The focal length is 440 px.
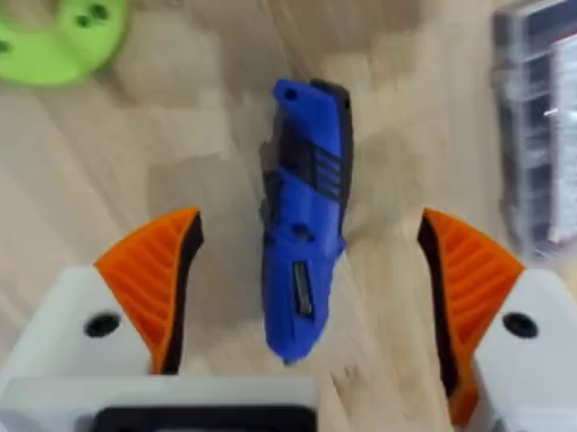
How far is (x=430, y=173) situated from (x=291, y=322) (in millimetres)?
142

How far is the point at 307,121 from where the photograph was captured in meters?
0.235

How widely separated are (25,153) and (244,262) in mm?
151

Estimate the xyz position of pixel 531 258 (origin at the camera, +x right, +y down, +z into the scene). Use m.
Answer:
(0.181, 0.032, 0.322)

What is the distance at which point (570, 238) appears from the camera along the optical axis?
31.8 cm

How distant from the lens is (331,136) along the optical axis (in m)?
0.238

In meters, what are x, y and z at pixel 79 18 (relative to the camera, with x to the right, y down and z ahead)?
(-0.097, -0.092, 0.206)

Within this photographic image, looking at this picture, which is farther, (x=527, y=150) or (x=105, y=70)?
(x=527, y=150)

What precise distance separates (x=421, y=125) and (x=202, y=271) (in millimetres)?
181

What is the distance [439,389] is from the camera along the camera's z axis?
17.16 inches

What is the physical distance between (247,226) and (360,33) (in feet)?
0.466

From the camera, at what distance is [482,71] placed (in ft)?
0.896

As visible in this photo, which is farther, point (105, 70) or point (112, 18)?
point (105, 70)

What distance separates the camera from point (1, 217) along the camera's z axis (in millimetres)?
271

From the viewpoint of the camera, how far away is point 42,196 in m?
0.268

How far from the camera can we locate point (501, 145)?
0.997 feet

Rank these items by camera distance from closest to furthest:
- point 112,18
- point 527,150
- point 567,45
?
point 112,18
point 567,45
point 527,150

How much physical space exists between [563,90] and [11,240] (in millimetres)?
344

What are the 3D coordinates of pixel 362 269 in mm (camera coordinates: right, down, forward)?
(57, 41, 340)

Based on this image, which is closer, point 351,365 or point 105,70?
point 105,70

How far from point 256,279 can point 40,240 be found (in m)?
0.144

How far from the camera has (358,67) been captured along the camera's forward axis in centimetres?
25.9

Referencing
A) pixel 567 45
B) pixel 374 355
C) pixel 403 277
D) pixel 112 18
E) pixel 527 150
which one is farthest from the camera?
pixel 374 355
